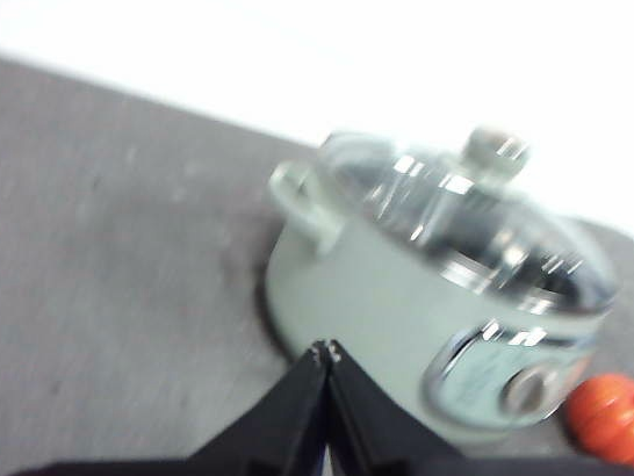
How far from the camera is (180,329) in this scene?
381 millimetres

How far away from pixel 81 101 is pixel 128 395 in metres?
0.479

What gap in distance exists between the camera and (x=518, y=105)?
3.042ft

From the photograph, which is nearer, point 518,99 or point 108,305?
point 108,305

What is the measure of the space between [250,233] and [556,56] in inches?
25.83

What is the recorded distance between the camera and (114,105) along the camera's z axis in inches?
27.47

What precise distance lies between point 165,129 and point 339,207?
431 millimetres

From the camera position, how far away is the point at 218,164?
0.659m

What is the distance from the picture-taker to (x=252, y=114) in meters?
0.826

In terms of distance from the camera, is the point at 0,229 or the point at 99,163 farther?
the point at 99,163

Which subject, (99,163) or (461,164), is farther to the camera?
(99,163)

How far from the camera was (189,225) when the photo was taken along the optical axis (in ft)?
1.668

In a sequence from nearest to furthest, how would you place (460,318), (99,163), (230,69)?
(460,318) → (99,163) → (230,69)

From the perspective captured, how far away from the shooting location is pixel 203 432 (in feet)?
1.023

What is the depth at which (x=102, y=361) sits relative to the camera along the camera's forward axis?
1.082 feet

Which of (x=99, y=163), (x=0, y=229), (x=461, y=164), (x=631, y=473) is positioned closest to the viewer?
(x=631, y=473)

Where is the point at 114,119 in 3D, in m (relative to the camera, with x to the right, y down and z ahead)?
(-0.250, -0.147, 0.661)

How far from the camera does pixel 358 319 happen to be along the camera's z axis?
33.2 cm

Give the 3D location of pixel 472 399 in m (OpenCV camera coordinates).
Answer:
(0.095, 0.099, 0.319)

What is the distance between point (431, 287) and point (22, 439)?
0.230 metres

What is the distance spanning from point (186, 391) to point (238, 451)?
0.892 feet

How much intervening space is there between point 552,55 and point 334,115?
377mm

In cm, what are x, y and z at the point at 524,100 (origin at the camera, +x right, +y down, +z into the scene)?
(36.1, -24.0, 92.3)
